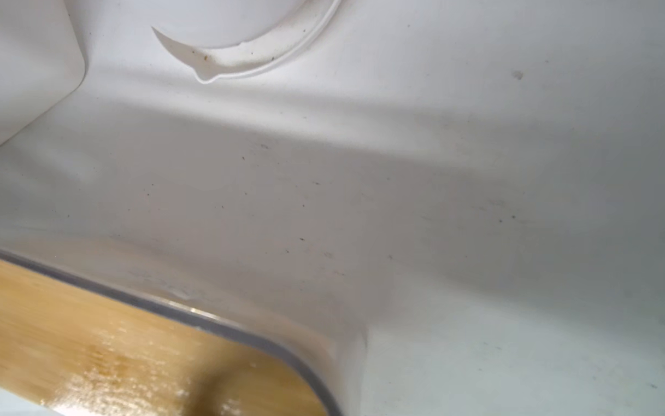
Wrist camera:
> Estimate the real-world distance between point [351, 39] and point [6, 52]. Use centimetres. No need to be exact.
18 cm
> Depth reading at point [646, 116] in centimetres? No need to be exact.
18 cm
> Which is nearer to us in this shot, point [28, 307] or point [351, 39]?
point [28, 307]
